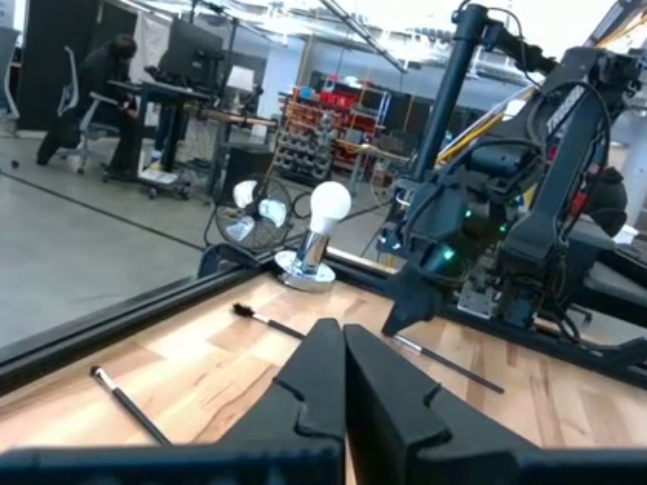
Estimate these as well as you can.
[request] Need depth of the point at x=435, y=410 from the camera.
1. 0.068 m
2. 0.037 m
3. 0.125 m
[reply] 1
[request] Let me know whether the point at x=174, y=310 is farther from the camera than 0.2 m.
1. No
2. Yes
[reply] 2
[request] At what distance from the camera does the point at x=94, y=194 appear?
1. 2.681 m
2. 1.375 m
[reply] 1
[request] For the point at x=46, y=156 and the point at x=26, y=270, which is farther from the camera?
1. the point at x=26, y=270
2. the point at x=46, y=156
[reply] 2
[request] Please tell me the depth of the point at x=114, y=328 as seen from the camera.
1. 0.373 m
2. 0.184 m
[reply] 1
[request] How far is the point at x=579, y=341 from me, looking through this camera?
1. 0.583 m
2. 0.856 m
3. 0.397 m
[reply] 1
